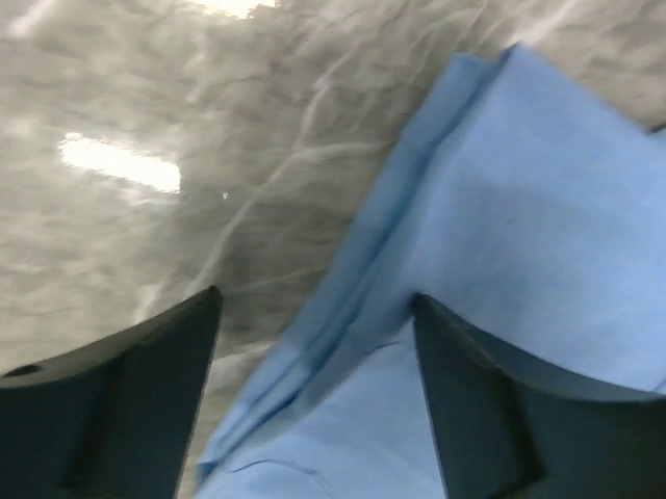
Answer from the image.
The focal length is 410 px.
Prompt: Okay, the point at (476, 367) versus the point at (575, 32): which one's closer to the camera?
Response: the point at (476, 367)

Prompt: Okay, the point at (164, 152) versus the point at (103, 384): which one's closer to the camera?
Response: the point at (103, 384)

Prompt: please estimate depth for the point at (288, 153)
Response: approx. 13.3 cm

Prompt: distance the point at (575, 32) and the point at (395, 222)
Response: approx. 8.0 cm

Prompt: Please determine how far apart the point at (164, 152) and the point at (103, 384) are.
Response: approx. 7.9 cm

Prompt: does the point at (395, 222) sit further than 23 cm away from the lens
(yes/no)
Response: no

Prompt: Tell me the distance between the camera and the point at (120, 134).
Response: approx. 12.6 cm

